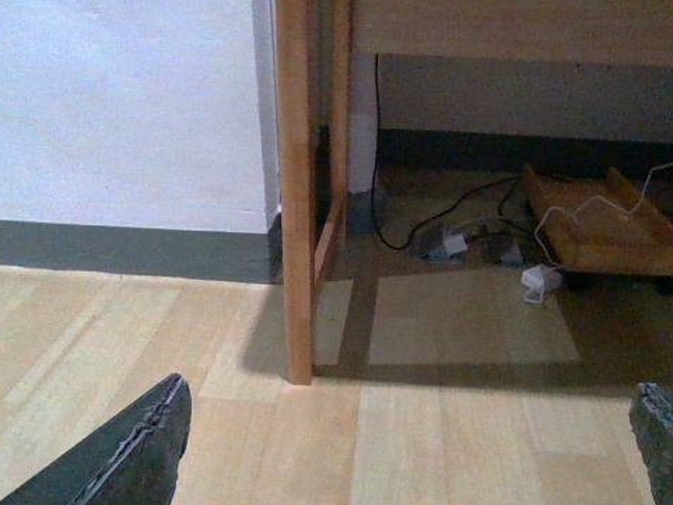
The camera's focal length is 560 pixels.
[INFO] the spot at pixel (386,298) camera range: 1.048 m.
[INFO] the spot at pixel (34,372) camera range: 0.883 m.
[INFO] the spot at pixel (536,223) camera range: 1.317 m.
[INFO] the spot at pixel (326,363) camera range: 0.886 m.
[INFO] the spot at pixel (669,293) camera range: 1.063 m.
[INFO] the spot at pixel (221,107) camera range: 1.041 m.
